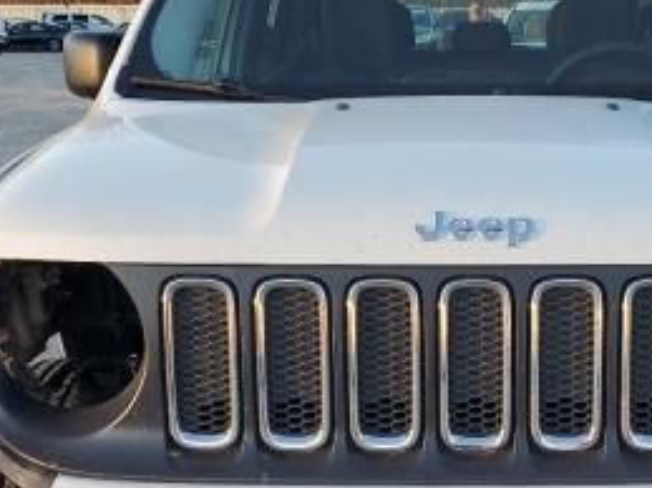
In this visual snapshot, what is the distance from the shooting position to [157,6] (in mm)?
3592

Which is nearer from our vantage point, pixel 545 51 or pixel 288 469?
pixel 288 469

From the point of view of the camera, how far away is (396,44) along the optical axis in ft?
11.1

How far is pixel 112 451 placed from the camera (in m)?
2.09

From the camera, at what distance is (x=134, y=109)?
10.1 ft

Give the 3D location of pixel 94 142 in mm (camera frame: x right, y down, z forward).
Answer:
(-458, -200, 2693)

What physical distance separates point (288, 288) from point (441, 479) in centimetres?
38

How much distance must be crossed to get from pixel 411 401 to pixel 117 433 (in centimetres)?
48

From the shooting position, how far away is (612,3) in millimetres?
3474

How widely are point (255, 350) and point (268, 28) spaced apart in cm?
171

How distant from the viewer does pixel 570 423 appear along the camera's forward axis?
2002mm

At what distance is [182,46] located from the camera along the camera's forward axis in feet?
11.4

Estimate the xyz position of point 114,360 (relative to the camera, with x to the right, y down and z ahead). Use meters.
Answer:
(-0.36, 0.21, 2.30)

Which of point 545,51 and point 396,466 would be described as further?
point 545,51

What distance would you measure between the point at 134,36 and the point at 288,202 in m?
1.55

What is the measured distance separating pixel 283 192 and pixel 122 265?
11.1 inches

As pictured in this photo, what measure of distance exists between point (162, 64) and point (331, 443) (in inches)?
63.8

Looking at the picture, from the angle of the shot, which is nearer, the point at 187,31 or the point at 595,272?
the point at 595,272

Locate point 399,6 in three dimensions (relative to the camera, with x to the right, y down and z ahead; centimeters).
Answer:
(20, -63, 350)

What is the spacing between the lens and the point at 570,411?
78.7 inches

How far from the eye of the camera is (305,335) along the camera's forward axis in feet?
6.71
